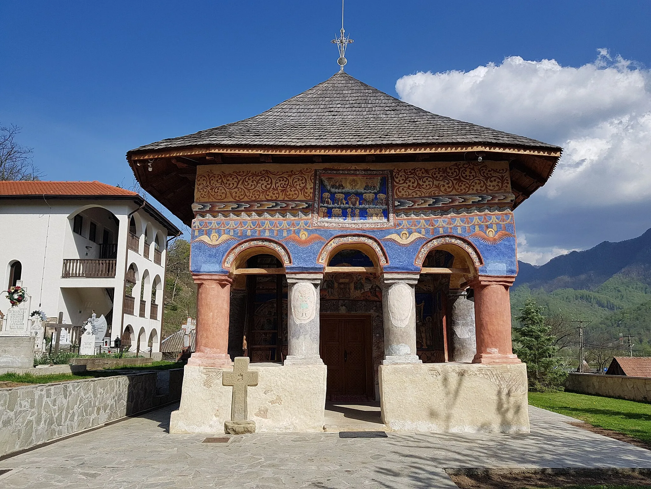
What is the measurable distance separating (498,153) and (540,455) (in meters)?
4.77

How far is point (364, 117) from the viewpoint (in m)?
9.75

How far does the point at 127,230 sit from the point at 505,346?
1729cm

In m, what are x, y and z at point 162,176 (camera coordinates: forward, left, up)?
(9.59, 3.18, 1.32)

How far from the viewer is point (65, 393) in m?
7.59

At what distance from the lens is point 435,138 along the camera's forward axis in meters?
8.41

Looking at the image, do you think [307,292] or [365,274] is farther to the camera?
[365,274]

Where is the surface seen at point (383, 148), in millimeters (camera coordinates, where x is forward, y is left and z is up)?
(8297, -974, 1618)

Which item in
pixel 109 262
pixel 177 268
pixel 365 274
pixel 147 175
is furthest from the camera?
pixel 177 268

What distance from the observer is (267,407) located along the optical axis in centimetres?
784

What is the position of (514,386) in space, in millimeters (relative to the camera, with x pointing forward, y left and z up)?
(7895, -3030, -2285)

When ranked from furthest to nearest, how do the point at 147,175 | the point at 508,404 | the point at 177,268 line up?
1. the point at 177,268
2. the point at 147,175
3. the point at 508,404

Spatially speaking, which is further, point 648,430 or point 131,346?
point 131,346

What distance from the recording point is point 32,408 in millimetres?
6812

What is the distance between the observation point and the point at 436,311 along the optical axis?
37.4ft

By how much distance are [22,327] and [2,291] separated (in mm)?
8576

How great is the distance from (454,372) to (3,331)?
11.0 metres

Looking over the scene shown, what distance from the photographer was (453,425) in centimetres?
779

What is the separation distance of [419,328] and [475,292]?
123 inches

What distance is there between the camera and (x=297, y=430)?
7.75m

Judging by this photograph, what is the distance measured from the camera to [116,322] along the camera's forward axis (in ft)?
65.4

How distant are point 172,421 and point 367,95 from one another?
7423 millimetres

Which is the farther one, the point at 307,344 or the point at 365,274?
the point at 365,274
